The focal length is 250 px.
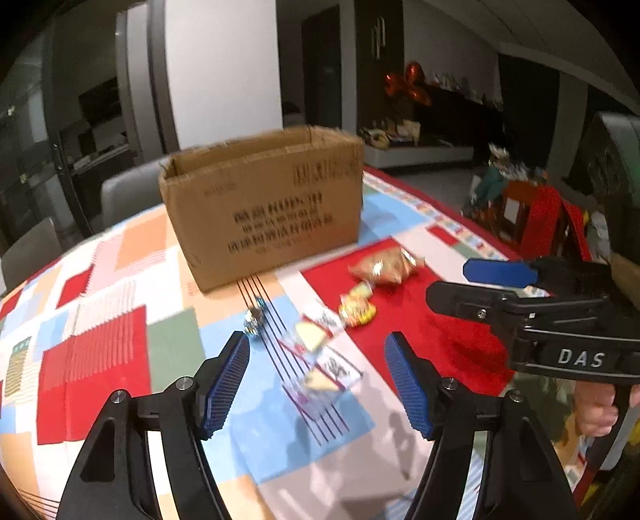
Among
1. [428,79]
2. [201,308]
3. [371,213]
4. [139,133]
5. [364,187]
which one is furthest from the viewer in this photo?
[428,79]

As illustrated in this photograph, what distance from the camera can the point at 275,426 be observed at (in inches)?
6.88

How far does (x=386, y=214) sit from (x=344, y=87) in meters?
2.483

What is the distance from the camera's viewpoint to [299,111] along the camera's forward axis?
296.5 cm

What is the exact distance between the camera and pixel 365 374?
0.686 feet

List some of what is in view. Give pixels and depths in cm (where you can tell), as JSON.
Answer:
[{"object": "patchwork cloth", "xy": [92, 352]}, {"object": "small blue-silver candy", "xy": [254, 320], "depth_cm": 23.9}, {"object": "golden bag", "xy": [386, 264], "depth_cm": 26.6}, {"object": "yellow packet", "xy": [358, 308], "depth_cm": 24.8}, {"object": "open cardboard box", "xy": [264, 208], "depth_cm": 25.4}]

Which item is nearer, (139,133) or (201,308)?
(201,308)

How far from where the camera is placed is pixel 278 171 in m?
0.234

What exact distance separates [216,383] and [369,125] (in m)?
2.747

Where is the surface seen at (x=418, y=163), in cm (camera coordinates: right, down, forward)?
(111.4, -120.0, 236.6)

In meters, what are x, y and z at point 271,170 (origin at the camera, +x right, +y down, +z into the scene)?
(-0.046, -0.103, 0.231)

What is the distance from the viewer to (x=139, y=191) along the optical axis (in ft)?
1.696

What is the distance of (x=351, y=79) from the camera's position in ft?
6.309

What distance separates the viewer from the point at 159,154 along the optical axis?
1.050 metres

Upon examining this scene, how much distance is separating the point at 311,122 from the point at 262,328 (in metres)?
3.441

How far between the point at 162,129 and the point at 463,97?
11.561 feet

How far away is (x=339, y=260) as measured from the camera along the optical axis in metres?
0.331

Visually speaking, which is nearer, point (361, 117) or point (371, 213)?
point (371, 213)
